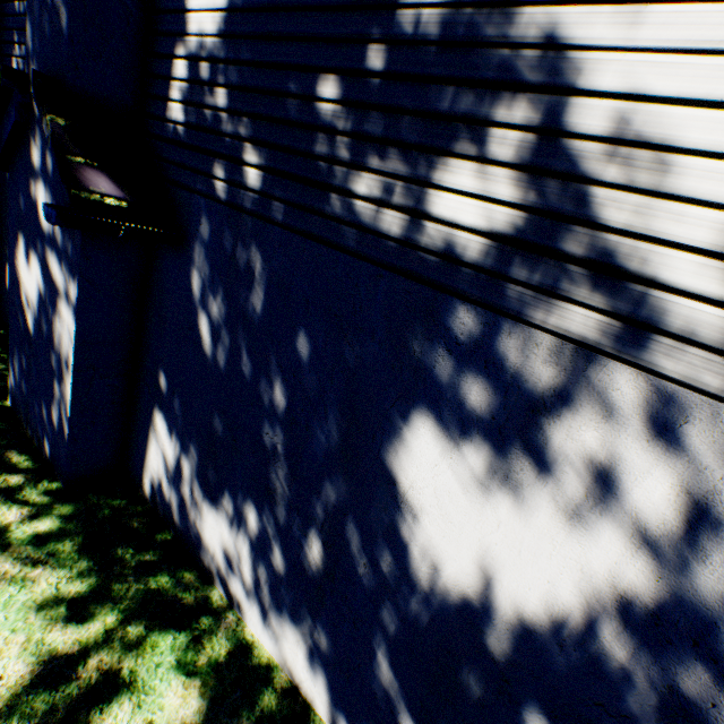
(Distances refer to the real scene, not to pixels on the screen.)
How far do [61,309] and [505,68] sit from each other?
167 inches

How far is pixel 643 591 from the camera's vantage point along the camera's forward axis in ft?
5.44

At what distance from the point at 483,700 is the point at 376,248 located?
2.80m

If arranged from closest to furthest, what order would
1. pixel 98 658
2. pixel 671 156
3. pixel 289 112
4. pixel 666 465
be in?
pixel 671 156
pixel 666 465
pixel 289 112
pixel 98 658

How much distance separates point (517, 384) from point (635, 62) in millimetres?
1435

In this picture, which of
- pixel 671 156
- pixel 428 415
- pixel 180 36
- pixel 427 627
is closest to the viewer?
pixel 671 156

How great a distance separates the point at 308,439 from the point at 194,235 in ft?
6.98

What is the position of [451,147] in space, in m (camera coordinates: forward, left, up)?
(1.93, -0.48, 1.15)

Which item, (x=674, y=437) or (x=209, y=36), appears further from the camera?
(x=209, y=36)

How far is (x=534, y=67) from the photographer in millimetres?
1688

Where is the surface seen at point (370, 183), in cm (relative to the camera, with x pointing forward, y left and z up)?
(223, -5, 110)

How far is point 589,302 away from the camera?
1660 millimetres

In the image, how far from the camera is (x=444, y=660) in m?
2.28

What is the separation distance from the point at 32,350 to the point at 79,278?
170 centimetres

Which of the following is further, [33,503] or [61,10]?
[33,503]

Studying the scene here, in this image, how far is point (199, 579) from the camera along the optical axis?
12.1 feet

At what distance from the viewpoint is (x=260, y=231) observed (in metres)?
2.80

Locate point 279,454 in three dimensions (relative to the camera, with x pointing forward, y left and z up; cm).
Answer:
(293, 66, -75)

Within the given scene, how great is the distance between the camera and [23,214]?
13.0 ft

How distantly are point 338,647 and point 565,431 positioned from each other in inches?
95.2

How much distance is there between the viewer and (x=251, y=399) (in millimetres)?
3062

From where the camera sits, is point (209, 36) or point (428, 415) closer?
point (428, 415)

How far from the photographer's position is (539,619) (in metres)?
1.93
